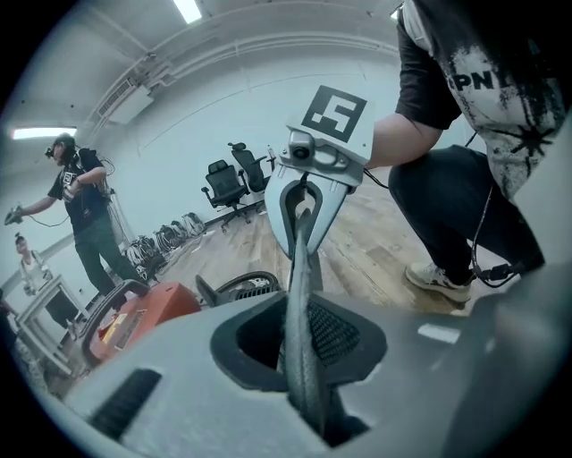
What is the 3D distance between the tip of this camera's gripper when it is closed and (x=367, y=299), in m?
0.496

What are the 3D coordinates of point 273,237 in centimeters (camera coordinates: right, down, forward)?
(-14.0, 10.3, 116.1)

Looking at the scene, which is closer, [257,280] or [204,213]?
[257,280]

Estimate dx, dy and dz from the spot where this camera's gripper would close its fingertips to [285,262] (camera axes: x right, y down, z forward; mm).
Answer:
(-35, 174, 702)

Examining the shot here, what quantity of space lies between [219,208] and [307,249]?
2672 millimetres

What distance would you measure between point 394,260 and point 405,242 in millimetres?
158

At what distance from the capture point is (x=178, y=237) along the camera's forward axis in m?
2.082

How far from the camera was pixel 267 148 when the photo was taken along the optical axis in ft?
6.590

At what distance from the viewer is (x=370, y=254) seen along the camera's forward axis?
24.76 inches

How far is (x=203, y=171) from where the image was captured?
6.927ft

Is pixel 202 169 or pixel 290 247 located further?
pixel 202 169

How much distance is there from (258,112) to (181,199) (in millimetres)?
2177

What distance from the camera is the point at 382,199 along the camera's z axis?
1.129 m

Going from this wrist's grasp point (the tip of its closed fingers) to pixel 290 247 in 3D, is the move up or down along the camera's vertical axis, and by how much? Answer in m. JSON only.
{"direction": "up", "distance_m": 0.028}

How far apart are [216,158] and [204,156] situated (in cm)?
25.0

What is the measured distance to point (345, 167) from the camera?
136mm

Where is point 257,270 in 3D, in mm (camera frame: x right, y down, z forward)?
(-203, 284, 813)

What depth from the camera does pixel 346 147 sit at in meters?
0.114

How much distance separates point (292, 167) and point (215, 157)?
102.04 inches

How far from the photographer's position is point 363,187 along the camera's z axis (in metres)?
1.596

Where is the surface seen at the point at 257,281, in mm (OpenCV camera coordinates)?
(-173, 300, 684)

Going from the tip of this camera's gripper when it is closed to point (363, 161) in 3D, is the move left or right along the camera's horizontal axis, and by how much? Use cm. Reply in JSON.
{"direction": "right", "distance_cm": 6.8}

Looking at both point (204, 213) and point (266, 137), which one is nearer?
point (266, 137)

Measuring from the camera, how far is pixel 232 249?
1.196 m

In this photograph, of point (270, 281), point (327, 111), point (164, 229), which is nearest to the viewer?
point (327, 111)

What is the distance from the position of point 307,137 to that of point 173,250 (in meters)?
2.625

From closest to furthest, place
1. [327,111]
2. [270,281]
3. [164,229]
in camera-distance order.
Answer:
1. [327,111]
2. [270,281]
3. [164,229]
